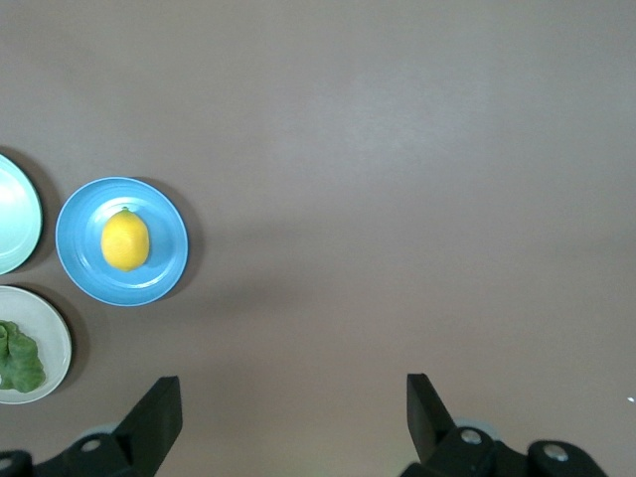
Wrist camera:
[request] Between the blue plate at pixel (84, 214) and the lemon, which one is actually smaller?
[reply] The lemon.
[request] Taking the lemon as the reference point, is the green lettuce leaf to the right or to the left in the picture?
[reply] Left.
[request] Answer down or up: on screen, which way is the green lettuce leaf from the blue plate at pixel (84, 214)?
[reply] Down.
